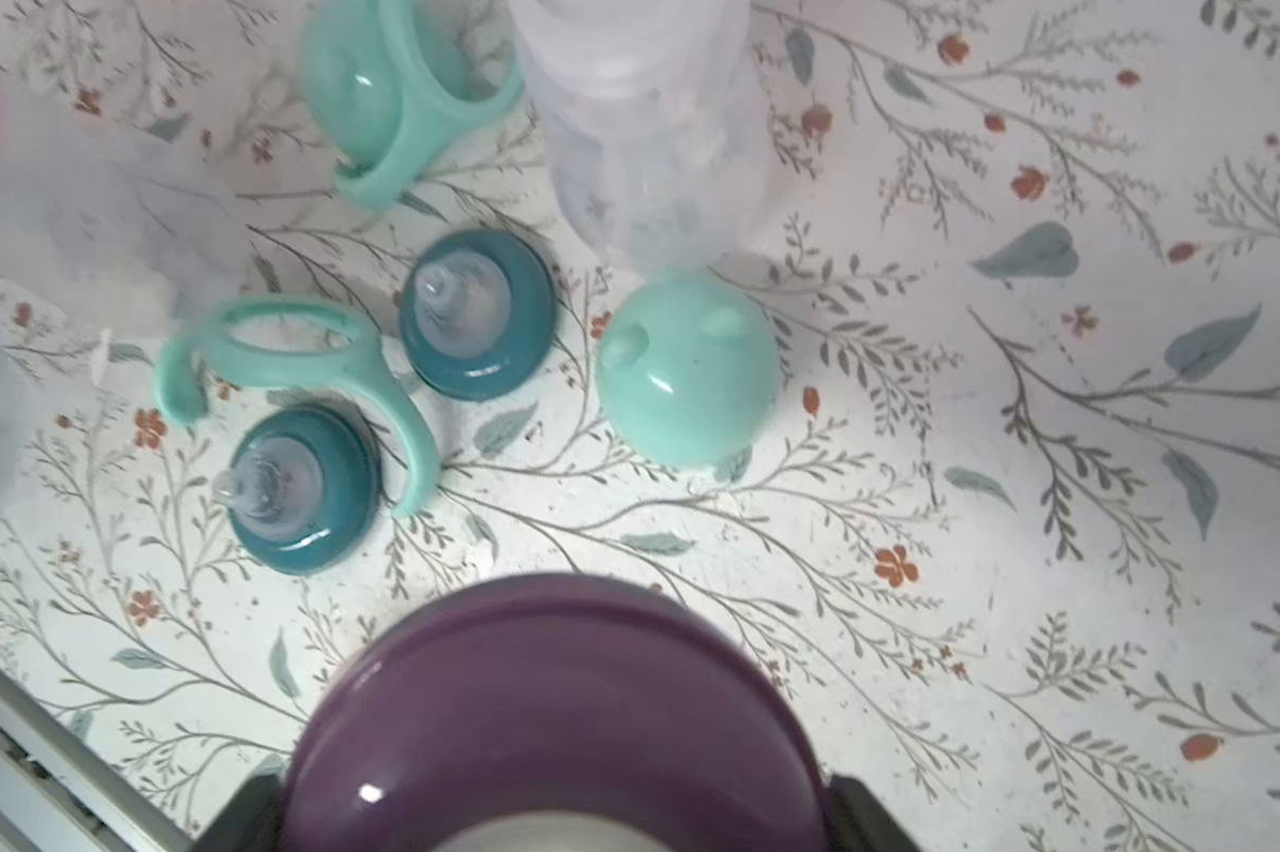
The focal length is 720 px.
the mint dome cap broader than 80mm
no

